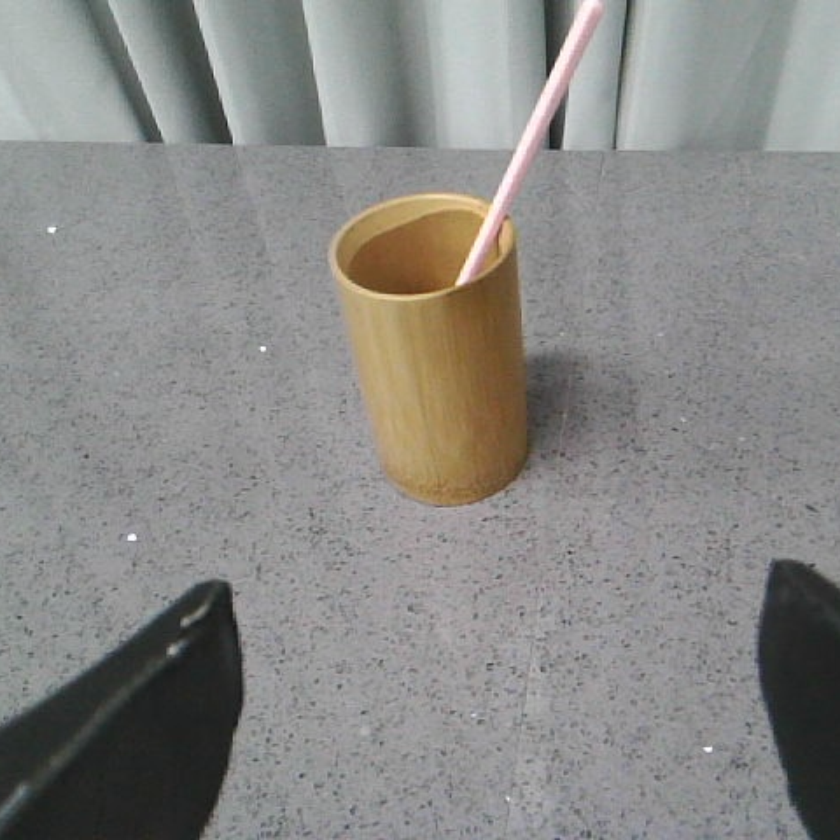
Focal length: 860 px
Prompt: The bamboo holder @ column 438, row 350 is how far from the camera? Report lengths in centimeters. A rough figure will do. Answer in a sentence.
Response: The bamboo holder @ column 438, row 350 has a depth from the camera of 35 centimeters.

Prompt: how far the pink chopstick @ column 534, row 132 from gripper fingers
Report lengths in centimeters. A rough figure will do. Answer in a sentence.
Response: The pink chopstick @ column 534, row 132 is located 27 centimeters from the end effector's fingertips.

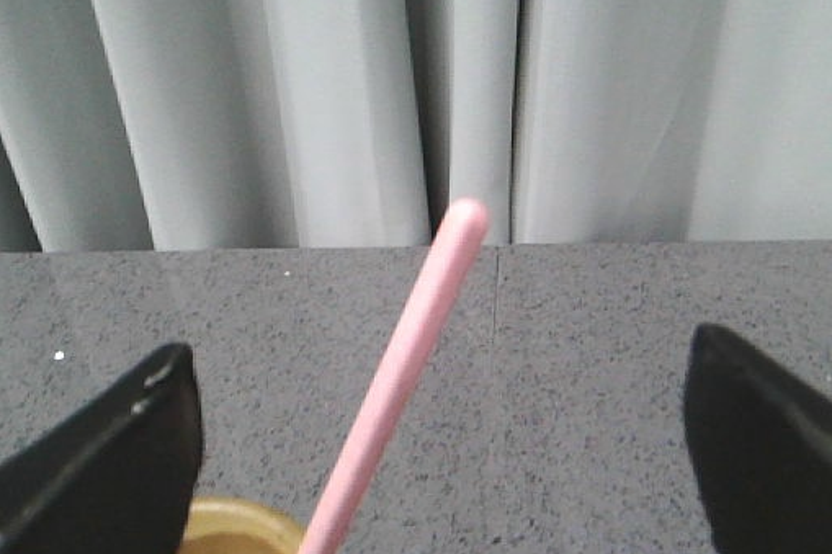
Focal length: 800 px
Prompt: The chopstick @ column 393, row 407 is how far from the camera? Report lengths in centimeters. A rough figure will do. Answer in a sentence.
Response: The chopstick @ column 393, row 407 has a depth from the camera of 16 centimeters.

